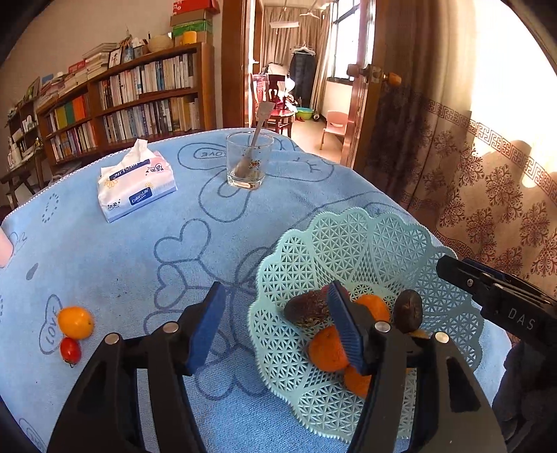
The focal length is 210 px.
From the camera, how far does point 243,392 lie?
0.431 feet

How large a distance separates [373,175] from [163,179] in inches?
38.29

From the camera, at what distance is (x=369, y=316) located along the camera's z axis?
0.273 ft

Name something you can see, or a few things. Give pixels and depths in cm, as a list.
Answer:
- mint-green lattice plastic basket (351,240): 21.6 cm
- light-blue printed towel cloth (139,244): 22.7 cm
- metal spoon (255,137): 32.7 cm

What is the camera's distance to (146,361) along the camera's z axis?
6.0 cm

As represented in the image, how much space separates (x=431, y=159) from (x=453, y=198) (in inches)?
8.15

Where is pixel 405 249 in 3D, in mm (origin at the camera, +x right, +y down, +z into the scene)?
(141, 22, 203)

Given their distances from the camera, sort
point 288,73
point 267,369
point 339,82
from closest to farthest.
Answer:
point 267,369
point 339,82
point 288,73

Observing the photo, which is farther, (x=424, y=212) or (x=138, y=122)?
(x=138, y=122)

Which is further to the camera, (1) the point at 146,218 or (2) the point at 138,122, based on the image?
(2) the point at 138,122

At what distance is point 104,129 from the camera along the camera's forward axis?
98.7 cm

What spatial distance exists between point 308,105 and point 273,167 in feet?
14.728

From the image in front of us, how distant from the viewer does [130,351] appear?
60 mm

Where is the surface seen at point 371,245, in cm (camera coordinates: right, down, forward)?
(10.2, 1.7, 21.4)

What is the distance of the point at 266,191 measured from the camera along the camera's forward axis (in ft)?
1.044

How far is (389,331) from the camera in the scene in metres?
0.069

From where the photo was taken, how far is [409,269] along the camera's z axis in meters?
0.198

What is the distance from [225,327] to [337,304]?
0.114 metres
